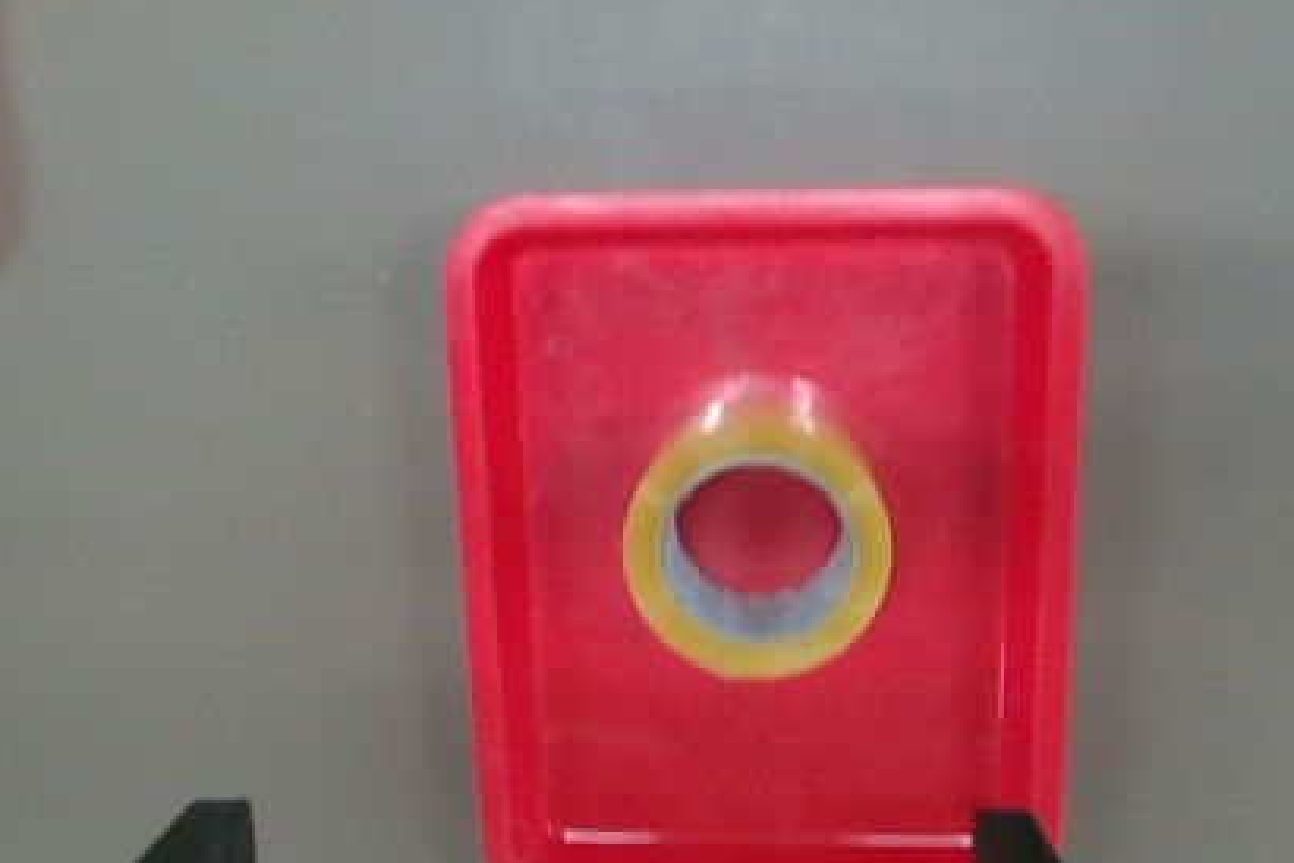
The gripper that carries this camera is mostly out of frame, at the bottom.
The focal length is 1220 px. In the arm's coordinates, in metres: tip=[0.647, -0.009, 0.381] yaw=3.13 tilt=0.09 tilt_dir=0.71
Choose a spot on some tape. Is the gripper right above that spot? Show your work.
Tape: at (744, 634)
Going straight down, the gripper lands at: (730, 381)
Offset right in the image ≈ 0.007 m
Offset up in the image ≈ -0.102 m
Image right, in the arm's axes = (cos(yaw), sin(yaw)) = (cos(3.13), sin(3.13)) = (-1.000, 0.012)
Image up, in the arm's axes = (-sin(yaw), cos(yaw)) = (-0.012, -1.000)
Move = offset right * image right + offset up * image up = 0.007 * (-1.000, 0.012) + (-0.102) * (-0.012, -1.000) = (-0.006, 0.102) m
Target = tip + move = (0.647, -0.009) + (-0.006, 0.102) = (0.641, 0.093) m
Length of the move = sqrt((-0.006)^2 + 0.102^2) = 0.102 m
Lined up (within 0.02 m)? 0.102 >= 0.02, so no
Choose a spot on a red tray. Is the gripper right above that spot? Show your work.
Red tray: at (669, 776)
Going straight down, the gripper lands at: (730, 381)
Offset right in the image ≈ -0.031 m
Offset up in the image ≈ -0.192 m
Image right, in the arm's axes = (cos(yaw), sin(yaw)) = (cos(3.13), sin(3.13)) = (-1.000, 0.012)
Image up, in the arm's axes = (-sin(yaw), cos(yaw)) = (-0.012, -1.000)
Move = offset right * image right + offset up * image up = -0.031 * (-1.000, 0.012) + (-0.192) * (-0.012, -1.000) = (0.033, 0.192) m
Target = tip + move = (0.647, -0.009) + (0.033, 0.192) = (0.680, 0.183) m
Length of the move = sqrt(0.033^2 + 0.192^2) = 0.195 m
Lined up (within 0.02 m)? 0.195 >= 0.02, so no
